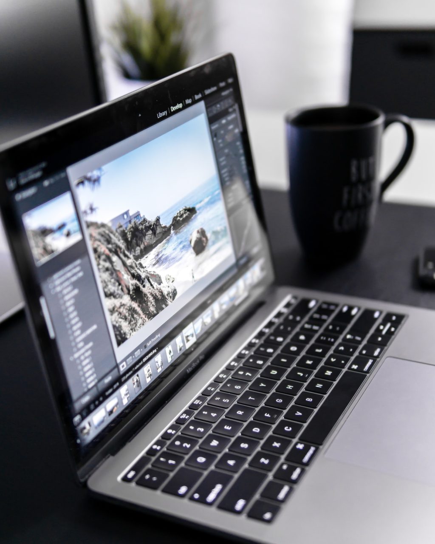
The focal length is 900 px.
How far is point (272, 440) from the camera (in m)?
0.594
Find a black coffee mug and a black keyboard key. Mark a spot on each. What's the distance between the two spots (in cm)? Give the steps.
Black coffee mug: at (337, 177), depth ≈ 78.9 cm
Black keyboard key: at (332, 408), depth ≈ 62.3 cm
Gap in the image plane ≈ 18.0 cm
Depth gap = 78.9 - 62.3 = 16.6 cm
Distance = sqrt(gap in the image plane^2 + depth gap^2) = sqrt(18.0^2 + 16.6^2) = 24.5 cm
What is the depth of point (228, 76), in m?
0.713
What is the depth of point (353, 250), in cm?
83.6
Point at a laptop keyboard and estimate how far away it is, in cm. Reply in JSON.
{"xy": [268, 408], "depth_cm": 62.3}
